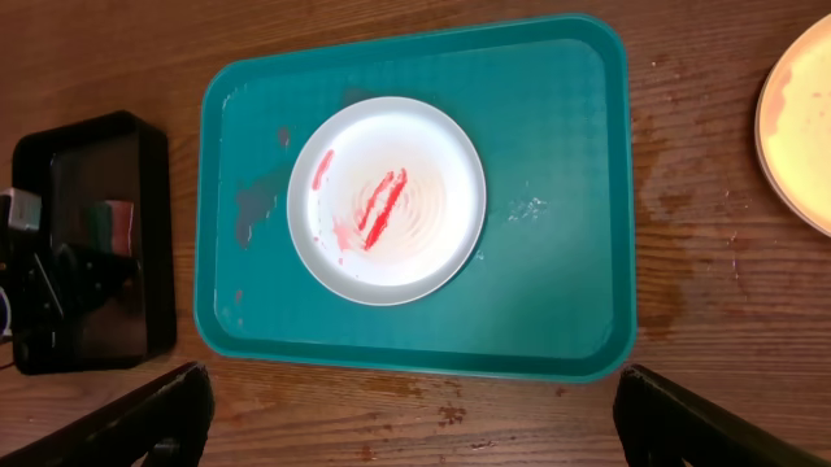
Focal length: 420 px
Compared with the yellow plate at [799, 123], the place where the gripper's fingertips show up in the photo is lower.
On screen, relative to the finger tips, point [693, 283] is higher.
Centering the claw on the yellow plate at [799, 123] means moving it 27.9 centimetres right and 1.7 centimetres up.
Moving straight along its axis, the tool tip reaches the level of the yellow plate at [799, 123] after 23.8 centimetres.
